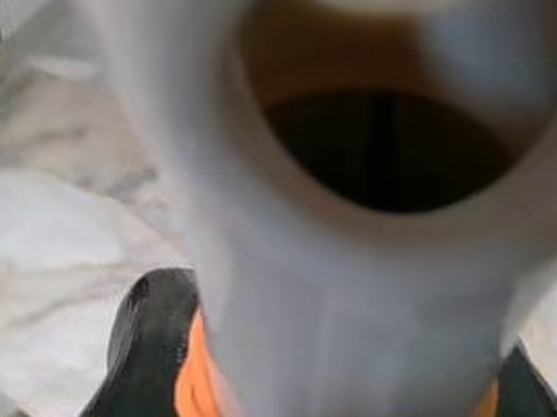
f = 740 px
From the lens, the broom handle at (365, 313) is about 0.06 m away.
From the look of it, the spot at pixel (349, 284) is 0.06 m from the camera.
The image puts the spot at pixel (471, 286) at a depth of 0.06 m.
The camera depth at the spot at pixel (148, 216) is 1.30 m.
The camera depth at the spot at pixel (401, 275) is 0.06 m.
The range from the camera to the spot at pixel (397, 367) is 0.06 m.
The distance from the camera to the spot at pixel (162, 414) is 0.06 m.
